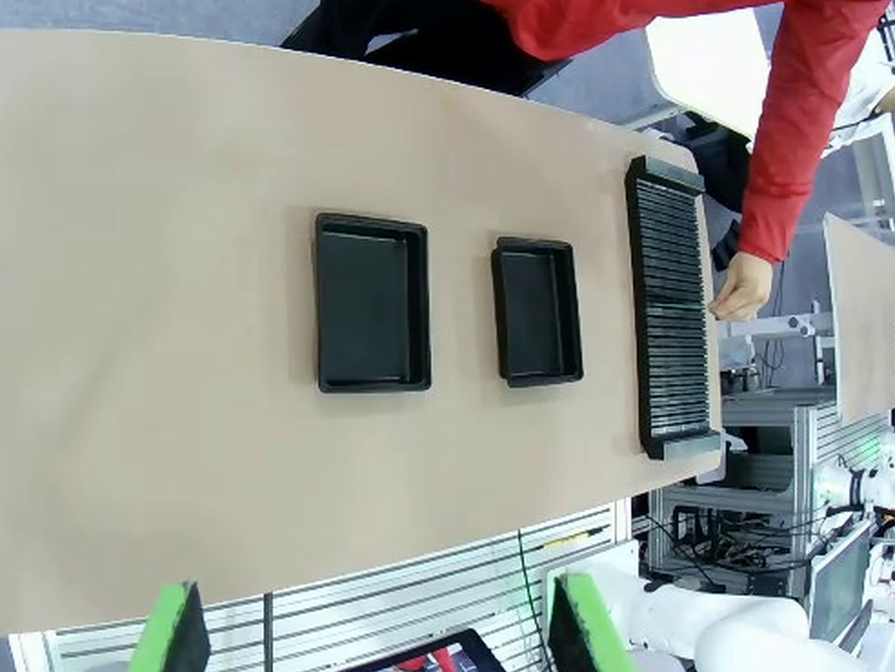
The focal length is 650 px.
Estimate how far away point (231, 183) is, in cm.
64.5
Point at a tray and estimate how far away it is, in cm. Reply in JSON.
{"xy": [368, 261], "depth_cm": 72.6}
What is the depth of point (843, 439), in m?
1.868
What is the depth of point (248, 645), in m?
0.795
